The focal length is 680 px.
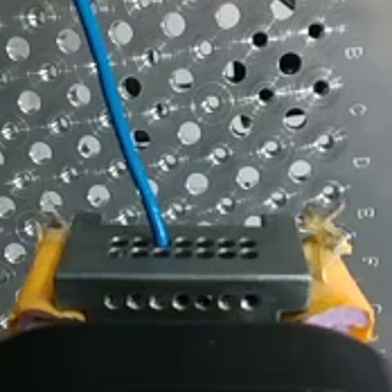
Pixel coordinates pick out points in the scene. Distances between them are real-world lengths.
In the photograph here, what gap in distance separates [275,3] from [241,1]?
0.043 ft

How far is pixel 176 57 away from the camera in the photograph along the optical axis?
0.28 metres

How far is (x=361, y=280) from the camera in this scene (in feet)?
0.96

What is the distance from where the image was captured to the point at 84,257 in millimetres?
115

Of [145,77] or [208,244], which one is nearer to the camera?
[208,244]

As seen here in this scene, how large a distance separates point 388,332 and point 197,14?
158mm

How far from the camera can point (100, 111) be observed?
285 millimetres

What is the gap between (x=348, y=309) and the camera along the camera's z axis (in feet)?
0.37

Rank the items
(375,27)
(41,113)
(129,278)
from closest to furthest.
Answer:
1. (129,278)
2. (375,27)
3. (41,113)

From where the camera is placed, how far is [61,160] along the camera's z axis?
29.2 cm

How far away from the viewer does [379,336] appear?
0.30 meters

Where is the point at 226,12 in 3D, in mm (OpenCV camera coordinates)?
(12, -72, 269)

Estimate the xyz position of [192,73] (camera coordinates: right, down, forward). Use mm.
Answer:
(-1, -50, 277)

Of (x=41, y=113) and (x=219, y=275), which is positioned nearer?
(x=219, y=275)

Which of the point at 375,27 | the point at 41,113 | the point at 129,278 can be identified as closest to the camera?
the point at 129,278

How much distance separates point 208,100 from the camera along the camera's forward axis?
281mm

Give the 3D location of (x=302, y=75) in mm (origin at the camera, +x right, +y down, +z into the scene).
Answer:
(43, -48, 273)

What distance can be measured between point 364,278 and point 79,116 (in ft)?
0.46

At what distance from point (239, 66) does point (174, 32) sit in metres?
0.03

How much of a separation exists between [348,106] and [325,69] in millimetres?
18

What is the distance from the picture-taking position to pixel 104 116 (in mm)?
285

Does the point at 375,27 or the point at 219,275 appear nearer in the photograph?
the point at 219,275

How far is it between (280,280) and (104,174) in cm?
19.0
